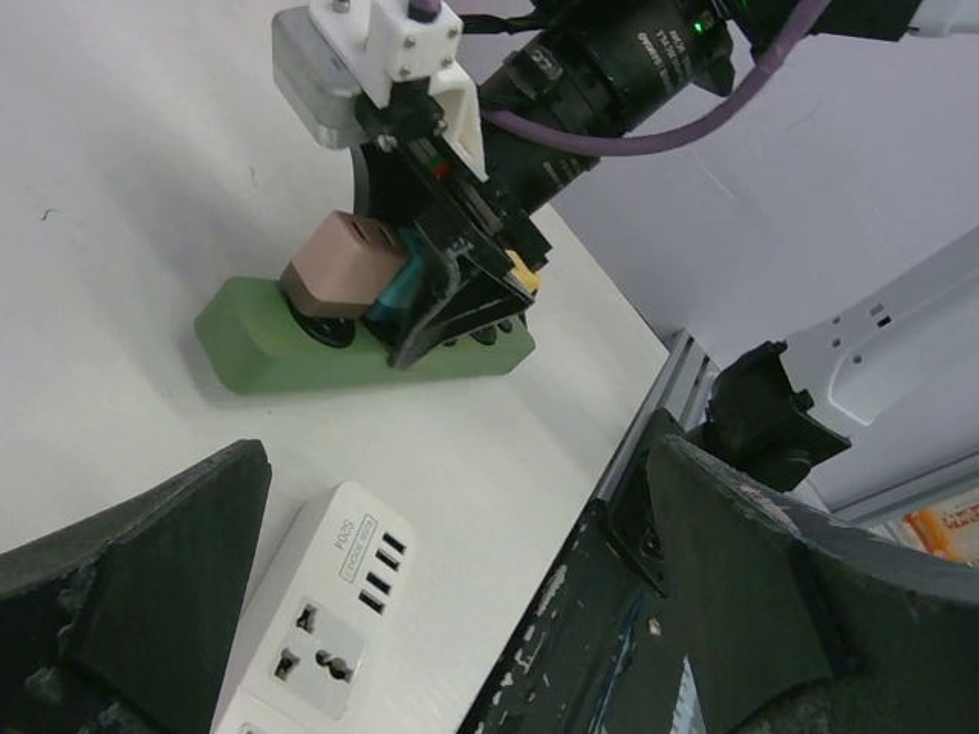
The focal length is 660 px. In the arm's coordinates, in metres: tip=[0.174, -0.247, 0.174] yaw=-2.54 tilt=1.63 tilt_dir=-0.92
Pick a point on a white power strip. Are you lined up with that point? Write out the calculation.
White power strip: pixel (323, 604)
Going straight down, the gripper lands at: (184, 662)
Gap right in the image ≈ 0.038 m
Gap up in the image ≈ 0.022 m
Image right, in the arm's axes = (cos(yaw), sin(yaw)) = (cos(-2.54), sin(-2.54)) = (-0.824, -0.566)
Image up, in the arm's axes = (-sin(yaw), cos(yaw)) = (0.566, -0.824)
Move = gap right × image right + gap up × image up = 0.038 × (-0.824, -0.566) + 0.022 × (0.566, -0.824) = (-0.019, -0.040) m
Target = tip + move = (0.174, -0.247) + (-0.019, -0.040) = (0.155, -0.287) m
Distance to move = √((-0.019)² + (-0.040)²) = 0.044 m
Lined up (within 0.02 m)? 0.044 ≥ 0.02, so no
